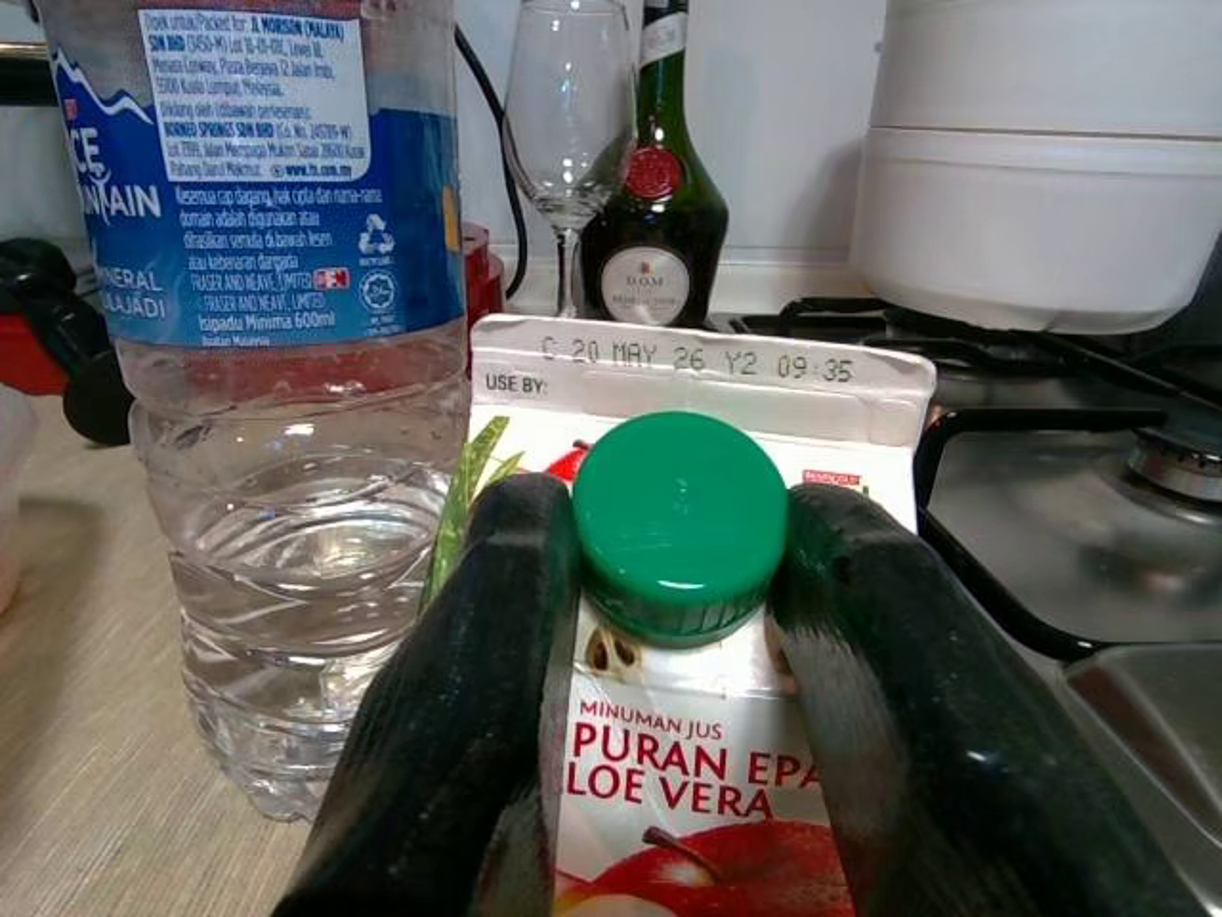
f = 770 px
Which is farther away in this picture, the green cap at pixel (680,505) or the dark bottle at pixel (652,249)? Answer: the dark bottle
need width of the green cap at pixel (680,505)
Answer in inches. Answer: 1.0 in
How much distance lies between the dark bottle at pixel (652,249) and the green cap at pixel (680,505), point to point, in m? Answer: 0.378 m
